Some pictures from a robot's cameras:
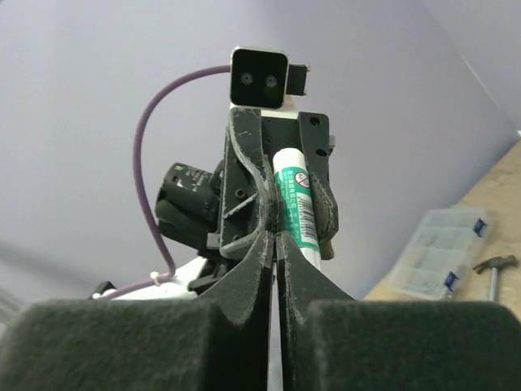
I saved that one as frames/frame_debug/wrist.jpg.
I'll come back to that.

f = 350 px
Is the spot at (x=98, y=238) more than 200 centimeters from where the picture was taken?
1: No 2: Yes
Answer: 1
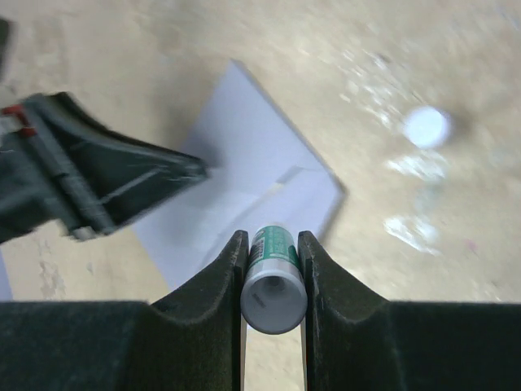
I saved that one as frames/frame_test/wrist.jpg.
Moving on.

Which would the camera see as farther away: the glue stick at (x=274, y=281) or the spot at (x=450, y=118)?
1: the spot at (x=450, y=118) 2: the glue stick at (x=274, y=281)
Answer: 1
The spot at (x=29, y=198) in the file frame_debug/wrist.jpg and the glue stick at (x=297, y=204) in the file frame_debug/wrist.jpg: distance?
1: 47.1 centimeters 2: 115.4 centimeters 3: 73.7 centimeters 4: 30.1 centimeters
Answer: 3
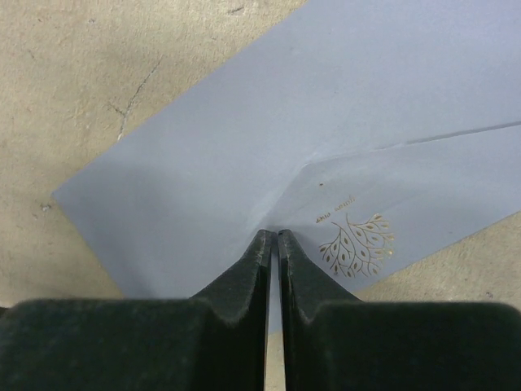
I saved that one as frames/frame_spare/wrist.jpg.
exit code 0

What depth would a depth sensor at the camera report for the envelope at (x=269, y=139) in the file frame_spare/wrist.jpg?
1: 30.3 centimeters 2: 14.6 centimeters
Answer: 2
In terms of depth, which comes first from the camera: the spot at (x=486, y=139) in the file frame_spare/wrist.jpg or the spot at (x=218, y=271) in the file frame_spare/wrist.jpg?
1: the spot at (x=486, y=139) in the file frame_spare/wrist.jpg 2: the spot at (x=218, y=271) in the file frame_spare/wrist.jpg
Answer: 1
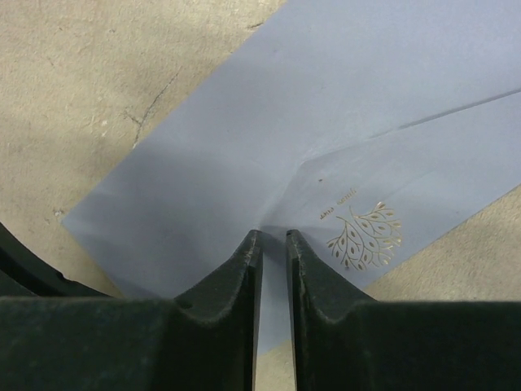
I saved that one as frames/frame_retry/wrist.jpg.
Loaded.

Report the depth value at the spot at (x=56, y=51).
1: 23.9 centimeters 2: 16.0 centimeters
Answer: 2
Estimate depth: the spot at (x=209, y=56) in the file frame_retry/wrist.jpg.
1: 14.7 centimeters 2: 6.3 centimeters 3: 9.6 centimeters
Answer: 1
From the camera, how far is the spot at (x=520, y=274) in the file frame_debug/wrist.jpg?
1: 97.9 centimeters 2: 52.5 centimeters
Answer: 2
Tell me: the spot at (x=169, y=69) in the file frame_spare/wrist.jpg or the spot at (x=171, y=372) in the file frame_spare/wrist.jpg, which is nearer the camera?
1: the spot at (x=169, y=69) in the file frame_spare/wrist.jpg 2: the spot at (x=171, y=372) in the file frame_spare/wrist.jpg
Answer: 2
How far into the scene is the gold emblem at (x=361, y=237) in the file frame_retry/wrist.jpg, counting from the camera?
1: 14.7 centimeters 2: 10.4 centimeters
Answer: 1
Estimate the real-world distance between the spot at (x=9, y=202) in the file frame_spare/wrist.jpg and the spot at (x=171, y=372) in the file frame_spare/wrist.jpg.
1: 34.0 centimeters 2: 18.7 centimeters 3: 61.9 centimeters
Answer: 2
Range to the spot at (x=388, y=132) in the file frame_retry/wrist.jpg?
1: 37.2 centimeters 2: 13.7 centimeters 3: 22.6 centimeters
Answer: 2
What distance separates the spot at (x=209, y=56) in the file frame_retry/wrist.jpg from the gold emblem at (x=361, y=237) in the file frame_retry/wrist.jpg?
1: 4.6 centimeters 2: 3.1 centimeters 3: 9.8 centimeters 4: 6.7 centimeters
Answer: 3
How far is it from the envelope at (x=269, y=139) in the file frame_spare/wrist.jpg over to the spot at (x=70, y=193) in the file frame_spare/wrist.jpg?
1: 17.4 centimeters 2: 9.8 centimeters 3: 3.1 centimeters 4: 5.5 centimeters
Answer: 2
